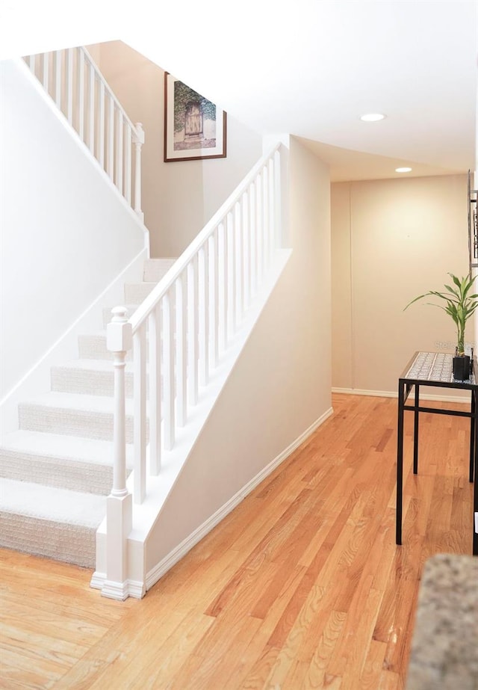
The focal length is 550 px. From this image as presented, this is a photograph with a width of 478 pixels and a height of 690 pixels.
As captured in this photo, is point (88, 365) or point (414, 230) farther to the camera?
point (414, 230)

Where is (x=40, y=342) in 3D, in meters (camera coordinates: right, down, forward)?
(-1.22, -0.02, 3.40)

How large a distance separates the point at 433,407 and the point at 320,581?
145 inches

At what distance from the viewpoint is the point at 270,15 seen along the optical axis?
2.12 m

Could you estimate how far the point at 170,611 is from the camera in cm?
208

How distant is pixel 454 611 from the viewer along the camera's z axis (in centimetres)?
57

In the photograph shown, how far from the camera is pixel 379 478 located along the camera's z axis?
3.58 m

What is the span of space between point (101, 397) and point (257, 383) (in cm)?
95

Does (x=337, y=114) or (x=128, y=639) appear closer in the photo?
(x=128, y=639)

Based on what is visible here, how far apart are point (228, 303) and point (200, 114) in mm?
2720

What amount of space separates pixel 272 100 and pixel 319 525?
2.35 m

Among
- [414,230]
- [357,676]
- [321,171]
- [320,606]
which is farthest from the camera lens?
[414,230]

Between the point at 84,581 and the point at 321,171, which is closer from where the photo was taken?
the point at 84,581

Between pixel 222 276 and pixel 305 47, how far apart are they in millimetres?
1208

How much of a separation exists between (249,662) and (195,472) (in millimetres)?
959

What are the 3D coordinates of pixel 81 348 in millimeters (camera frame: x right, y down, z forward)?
(-1044, 25, 3658)

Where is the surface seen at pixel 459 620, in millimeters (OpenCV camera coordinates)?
(222, 277, 555)

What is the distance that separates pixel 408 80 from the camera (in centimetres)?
280

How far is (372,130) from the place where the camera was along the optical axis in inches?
148

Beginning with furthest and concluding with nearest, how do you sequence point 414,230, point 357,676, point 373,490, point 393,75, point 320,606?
point 414,230
point 373,490
point 393,75
point 320,606
point 357,676

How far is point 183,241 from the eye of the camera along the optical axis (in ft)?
17.2

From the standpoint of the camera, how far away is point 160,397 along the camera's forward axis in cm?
243

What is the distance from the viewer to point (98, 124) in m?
4.04
